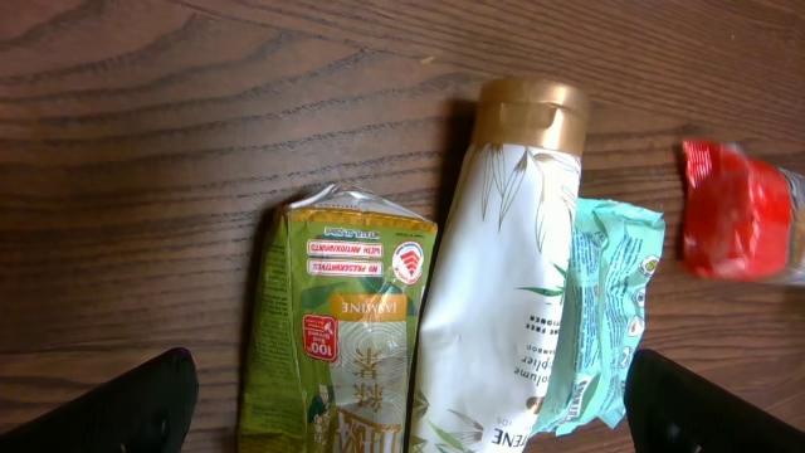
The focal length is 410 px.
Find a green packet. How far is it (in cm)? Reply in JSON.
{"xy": [350, 243], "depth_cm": 13.3}
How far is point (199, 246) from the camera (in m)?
0.15
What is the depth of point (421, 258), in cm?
14.3
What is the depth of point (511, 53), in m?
0.21
